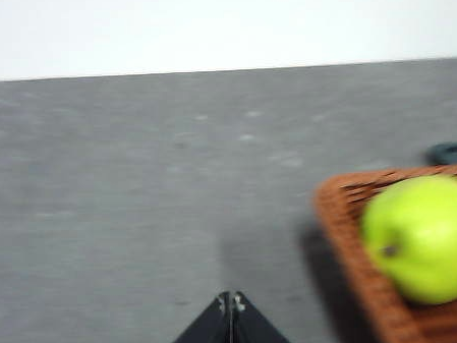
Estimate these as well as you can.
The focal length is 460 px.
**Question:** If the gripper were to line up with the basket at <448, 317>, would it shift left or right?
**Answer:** right

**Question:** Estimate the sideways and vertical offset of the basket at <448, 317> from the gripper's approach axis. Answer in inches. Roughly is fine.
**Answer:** right: 5 in / down: 3 in

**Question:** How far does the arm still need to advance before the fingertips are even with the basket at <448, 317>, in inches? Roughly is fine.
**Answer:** about 5 in

